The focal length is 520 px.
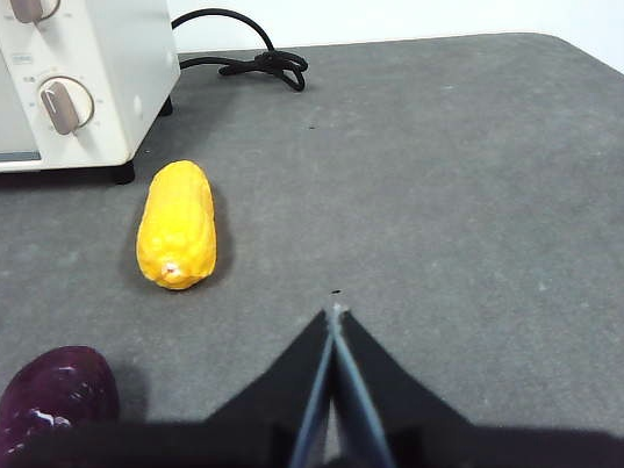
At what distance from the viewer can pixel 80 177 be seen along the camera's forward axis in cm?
44.8

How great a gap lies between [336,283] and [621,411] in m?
0.16

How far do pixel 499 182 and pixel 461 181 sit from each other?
0.03 m

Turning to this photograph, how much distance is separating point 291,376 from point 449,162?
38.0cm

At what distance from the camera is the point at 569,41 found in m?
0.77

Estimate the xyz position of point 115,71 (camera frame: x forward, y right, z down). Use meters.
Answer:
(0.382, -0.141, -0.117)

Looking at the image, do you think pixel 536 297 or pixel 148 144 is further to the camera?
pixel 148 144

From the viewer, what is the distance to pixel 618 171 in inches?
16.37

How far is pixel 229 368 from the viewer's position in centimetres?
27.2

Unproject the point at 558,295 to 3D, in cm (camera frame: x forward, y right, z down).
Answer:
(30.3, 14.5, 3.6)

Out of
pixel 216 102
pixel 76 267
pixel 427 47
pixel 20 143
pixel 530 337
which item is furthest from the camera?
pixel 427 47

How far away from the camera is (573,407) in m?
0.24

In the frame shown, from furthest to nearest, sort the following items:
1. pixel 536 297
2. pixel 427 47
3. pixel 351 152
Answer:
pixel 427 47
pixel 351 152
pixel 536 297

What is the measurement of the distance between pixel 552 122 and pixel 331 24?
37.0cm

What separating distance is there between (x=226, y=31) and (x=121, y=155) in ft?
1.33

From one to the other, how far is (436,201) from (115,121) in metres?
0.24

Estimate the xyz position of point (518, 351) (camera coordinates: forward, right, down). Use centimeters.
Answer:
(27.1, 10.8, 6.1)

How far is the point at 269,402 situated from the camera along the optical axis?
8.6 centimetres

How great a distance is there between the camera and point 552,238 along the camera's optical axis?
0.35 meters

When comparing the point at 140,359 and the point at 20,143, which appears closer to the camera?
the point at 140,359

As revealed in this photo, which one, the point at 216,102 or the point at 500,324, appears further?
the point at 216,102

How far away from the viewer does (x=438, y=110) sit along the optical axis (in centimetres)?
53.7

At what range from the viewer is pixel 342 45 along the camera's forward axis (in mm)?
748
